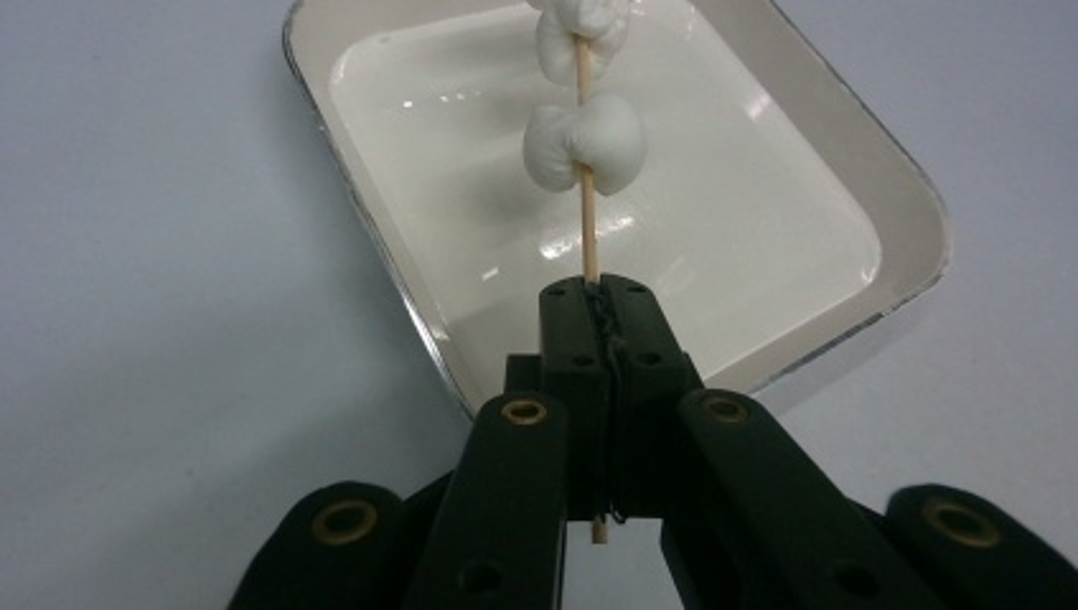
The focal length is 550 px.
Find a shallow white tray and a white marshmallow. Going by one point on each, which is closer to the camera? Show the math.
Shallow white tray: pixel (776, 224), depth ≈ 16.3 cm
White marshmallow: pixel (588, 133), depth ≈ 9.1 cm
Comparison: 9.1 < 16.3
Answer: white marshmallow
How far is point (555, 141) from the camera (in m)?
0.096
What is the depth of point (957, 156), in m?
0.195
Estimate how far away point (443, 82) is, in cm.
16.2
